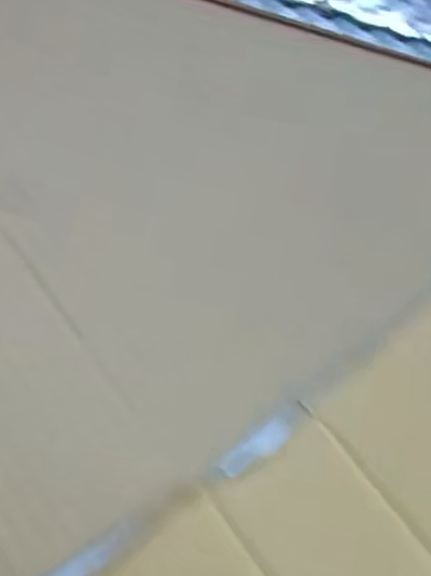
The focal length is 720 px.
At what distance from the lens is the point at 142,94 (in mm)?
354

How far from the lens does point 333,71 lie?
0.32 m

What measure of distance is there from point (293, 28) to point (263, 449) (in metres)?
0.19

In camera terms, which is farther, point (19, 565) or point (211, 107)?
point (211, 107)

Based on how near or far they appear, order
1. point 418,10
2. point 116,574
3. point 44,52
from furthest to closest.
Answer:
point 44,52 → point 418,10 → point 116,574

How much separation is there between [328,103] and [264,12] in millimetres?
51

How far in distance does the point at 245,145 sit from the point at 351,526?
0.648 ft

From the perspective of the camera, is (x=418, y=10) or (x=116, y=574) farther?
(x=418, y=10)

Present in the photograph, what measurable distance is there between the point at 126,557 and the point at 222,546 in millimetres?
30

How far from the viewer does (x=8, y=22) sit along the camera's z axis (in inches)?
13.78

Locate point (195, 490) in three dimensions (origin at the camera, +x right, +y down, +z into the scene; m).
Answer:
(-0.006, 0.065, 0.239)

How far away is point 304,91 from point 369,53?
3.4 cm

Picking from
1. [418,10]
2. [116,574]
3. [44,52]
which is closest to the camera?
[116,574]

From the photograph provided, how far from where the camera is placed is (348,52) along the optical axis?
1.041 ft

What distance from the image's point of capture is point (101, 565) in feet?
0.76

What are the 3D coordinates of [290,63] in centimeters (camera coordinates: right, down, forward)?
(3.5, -10.4, 32.4)

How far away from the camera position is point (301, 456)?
0.24 m

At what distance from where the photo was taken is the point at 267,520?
0.23 m

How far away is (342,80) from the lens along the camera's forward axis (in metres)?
0.32

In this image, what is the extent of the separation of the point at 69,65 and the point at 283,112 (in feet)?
0.36

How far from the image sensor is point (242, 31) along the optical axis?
32.2cm

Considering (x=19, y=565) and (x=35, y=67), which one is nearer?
(x=19, y=565)

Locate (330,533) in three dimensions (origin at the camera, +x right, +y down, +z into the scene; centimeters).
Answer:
(3.7, 7.7, 23.3)
